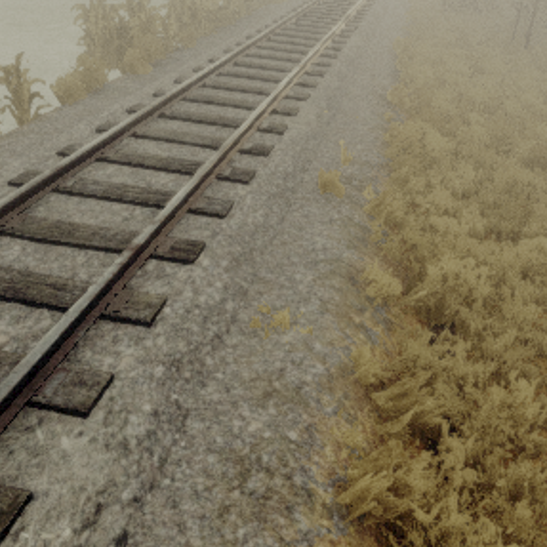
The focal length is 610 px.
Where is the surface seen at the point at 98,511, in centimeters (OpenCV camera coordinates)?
(-96, 131, 373)

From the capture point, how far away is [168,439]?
427 centimetres

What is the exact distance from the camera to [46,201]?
22.4ft

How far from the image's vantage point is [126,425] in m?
4.21

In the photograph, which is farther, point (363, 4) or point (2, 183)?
point (363, 4)

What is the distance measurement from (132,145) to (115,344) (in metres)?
4.25

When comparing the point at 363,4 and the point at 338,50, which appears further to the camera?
the point at 363,4

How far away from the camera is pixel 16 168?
755cm

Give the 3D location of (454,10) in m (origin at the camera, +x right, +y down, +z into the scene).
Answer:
(8.06, -11.69, 25.24)

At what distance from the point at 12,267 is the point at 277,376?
2.63 m

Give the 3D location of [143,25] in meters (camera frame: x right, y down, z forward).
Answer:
(-2.89, -5.65, 13.58)

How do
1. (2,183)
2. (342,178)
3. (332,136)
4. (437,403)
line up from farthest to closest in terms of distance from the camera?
1. (332,136)
2. (342,178)
3. (2,183)
4. (437,403)

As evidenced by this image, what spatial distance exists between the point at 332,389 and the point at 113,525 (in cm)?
187

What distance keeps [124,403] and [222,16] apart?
53.2 feet

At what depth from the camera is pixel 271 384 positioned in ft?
15.7

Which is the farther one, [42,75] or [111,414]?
[42,75]

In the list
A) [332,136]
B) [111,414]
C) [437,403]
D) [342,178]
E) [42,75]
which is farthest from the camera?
[42,75]

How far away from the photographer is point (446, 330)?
20.2ft

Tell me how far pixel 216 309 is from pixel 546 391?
3.14m

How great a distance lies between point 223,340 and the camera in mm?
5193

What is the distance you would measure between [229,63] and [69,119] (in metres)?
4.19

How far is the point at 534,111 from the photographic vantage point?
42.6ft

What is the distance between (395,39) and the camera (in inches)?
664
